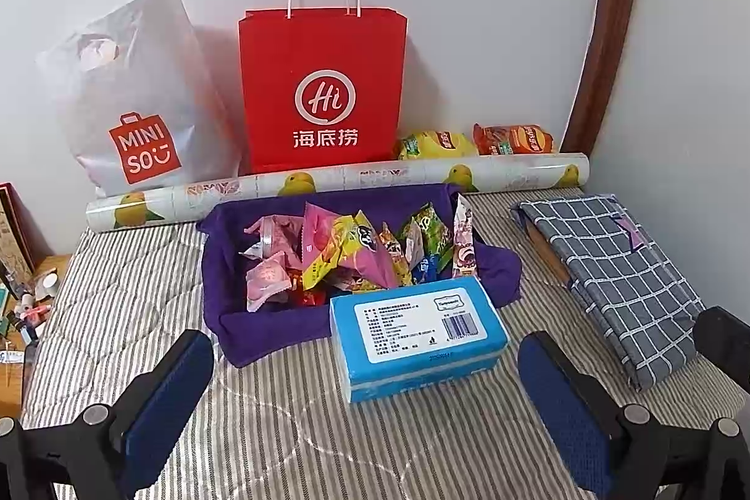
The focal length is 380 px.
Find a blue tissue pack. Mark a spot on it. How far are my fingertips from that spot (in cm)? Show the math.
Where the fingertips would meet: pixel (363, 326), depth ~ 13.1 cm
Blue tissue pack: pixel (416, 336), depth ~ 32.6 cm
Ahead = object depth - fingertip depth = 32.6 - 13.1 = 19.5 cm
Right of the fingertips ~ 4.7 cm
Down from the fingertips ~ 6.3 cm
Total distance = sqrt(ahead**2 + right**2 + down**2) = sqrt(19.5**2 + 4.7**2 + 6.3**2) = 21.0 cm
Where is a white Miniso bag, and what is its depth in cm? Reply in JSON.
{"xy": [139, 108], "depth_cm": 41.3}
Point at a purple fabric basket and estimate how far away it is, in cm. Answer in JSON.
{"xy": [275, 342], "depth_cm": 36.6}
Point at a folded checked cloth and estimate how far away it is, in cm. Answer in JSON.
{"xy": [614, 275], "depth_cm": 44.3}
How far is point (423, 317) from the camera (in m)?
0.343
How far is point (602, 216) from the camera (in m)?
0.542
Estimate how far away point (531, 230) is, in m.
0.530
